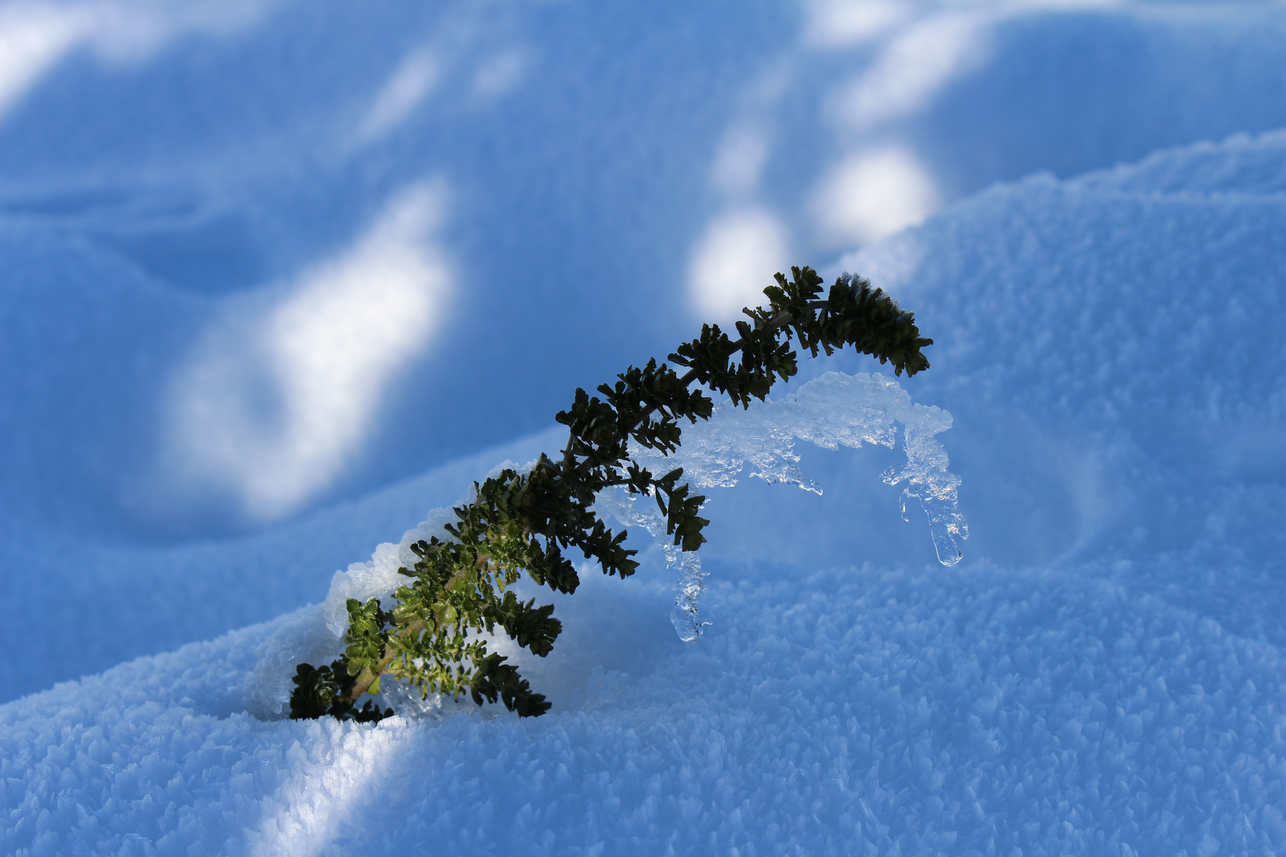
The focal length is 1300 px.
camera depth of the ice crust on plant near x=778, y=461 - 22 cm
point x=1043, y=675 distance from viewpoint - 26 cm
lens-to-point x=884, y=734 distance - 23 cm
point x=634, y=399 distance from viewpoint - 20 cm
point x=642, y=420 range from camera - 20 cm
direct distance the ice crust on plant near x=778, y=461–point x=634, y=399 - 3 cm
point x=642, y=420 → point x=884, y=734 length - 8 cm
